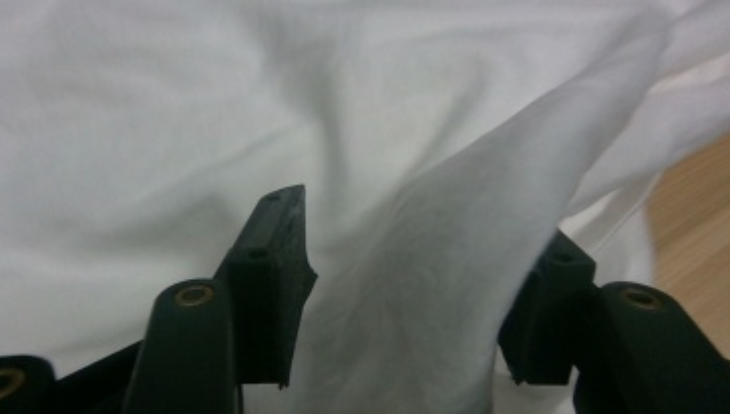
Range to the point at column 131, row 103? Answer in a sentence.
The point at column 131, row 103 appears at a camera distance of 18.8 centimetres.
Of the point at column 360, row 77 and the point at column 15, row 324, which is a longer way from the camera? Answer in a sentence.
Of the pair the point at column 360, row 77 and the point at column 15, row 324, the one farther out is the point at column 360, row 77.
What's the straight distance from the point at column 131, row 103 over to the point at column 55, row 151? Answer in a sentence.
Measured in 3D, the distance from the point at column 131, row 103 to the point at column 55, row 151 is 3.7 centimetres.
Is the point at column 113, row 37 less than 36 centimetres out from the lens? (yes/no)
Yes
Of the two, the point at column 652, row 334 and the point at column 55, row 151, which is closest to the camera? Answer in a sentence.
In the depth comparison of the point at column 652, row 334 and the point at column 55, row 151, the closer one is the point at column 652, row 334.
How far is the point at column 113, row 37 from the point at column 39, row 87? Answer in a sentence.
From the point at column 113, row 37 to the point at column 39, row 87 it is 4.1 centimetres.
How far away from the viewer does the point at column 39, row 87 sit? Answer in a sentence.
The range from the camera to the point at column 39, row 87 is 18.8 centimetres.
